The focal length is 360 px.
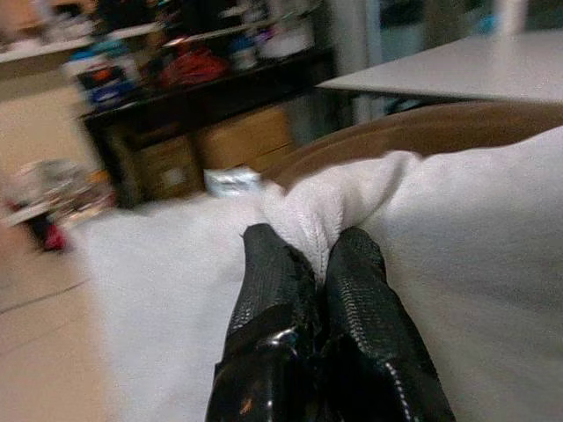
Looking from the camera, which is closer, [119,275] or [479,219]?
[479,219]

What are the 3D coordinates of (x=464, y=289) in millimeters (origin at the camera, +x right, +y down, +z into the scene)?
(48, 21, 94)

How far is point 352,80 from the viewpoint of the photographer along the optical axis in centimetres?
93.3

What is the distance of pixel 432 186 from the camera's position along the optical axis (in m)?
0.101

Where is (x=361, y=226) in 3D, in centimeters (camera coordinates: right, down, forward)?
(2.2, 0.5, 9.9)

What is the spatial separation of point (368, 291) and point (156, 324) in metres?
0.071

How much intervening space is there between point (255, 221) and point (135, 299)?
4.8 cm

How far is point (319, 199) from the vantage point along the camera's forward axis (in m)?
0.088

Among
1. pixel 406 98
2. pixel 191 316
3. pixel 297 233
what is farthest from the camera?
pixel 406 98

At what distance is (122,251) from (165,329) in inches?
1.42

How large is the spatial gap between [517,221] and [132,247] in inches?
4.65

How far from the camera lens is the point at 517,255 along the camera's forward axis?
0.292 ft

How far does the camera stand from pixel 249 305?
65mm

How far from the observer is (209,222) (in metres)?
0.118

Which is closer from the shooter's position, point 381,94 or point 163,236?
point 163,236

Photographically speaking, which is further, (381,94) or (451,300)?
(381,94)

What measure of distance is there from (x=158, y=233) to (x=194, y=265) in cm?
2.2

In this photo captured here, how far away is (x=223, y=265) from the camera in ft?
0.359

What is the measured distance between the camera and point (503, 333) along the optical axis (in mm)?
88

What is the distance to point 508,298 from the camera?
0.295 feet

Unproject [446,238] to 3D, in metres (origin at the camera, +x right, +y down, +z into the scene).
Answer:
(0.044, 0.008, 0.096)

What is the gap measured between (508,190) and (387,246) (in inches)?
1.32

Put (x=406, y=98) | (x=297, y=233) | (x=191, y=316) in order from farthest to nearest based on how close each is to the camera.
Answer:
(x=406, y=98) > (x=191, y=316) > (x=297, y=233)
